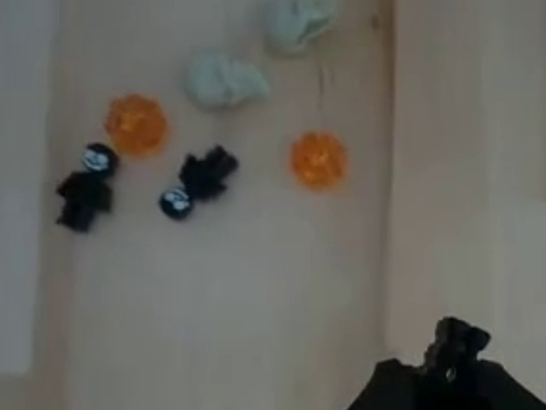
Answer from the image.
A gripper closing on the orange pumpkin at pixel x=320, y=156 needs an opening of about 22 millimeters.
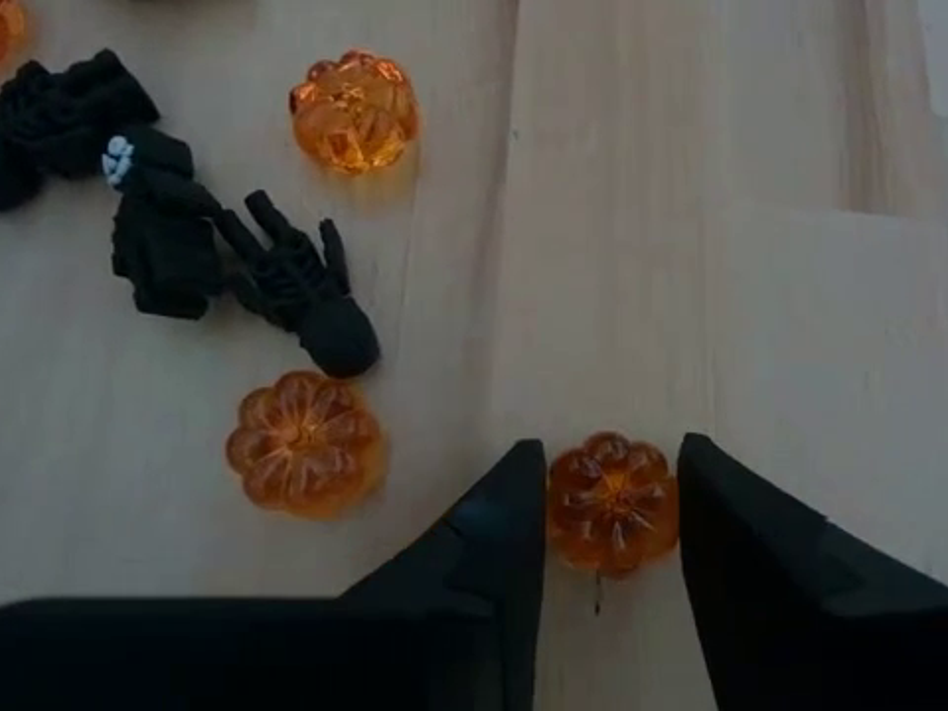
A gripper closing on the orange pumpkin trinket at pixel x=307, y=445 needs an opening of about 22 millimeters.
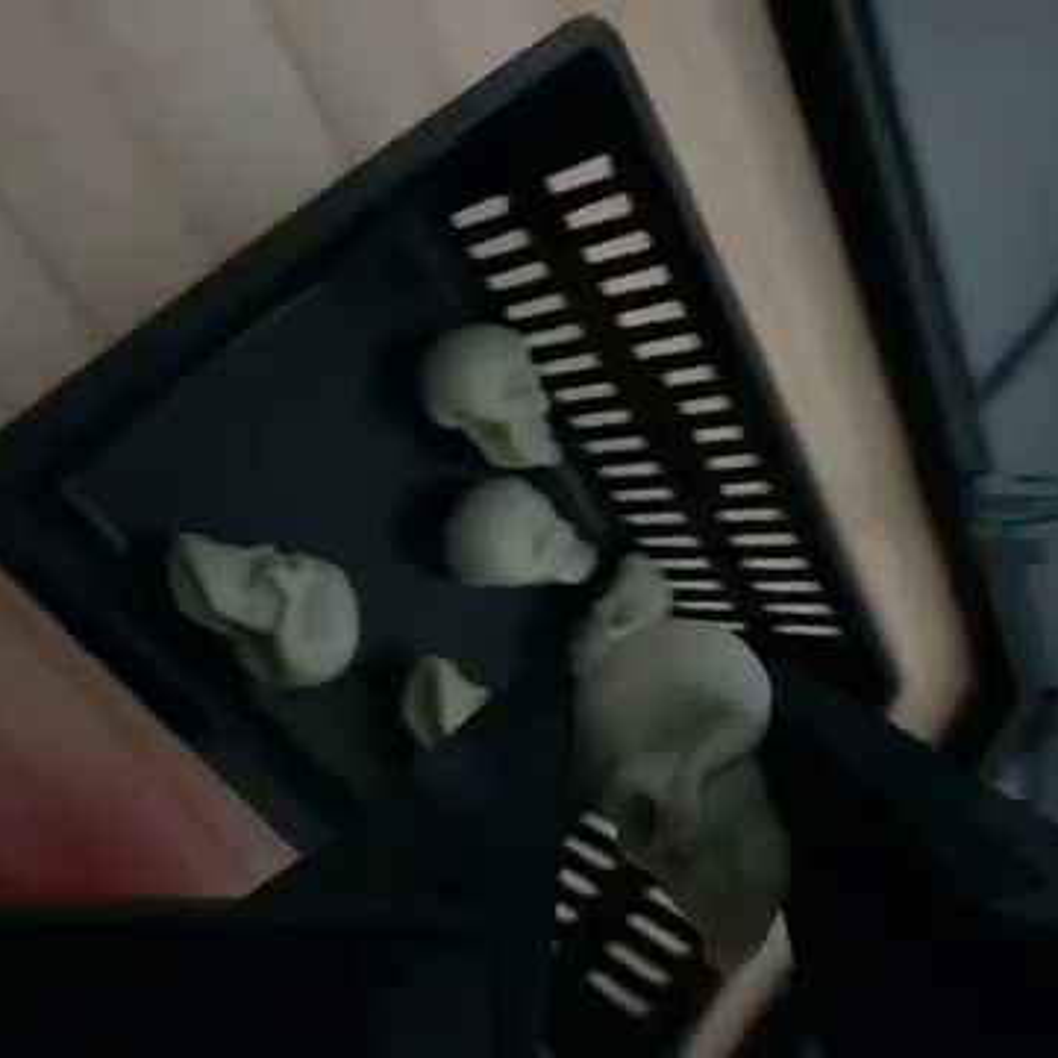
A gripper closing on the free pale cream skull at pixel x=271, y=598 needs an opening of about 30 millimeters.
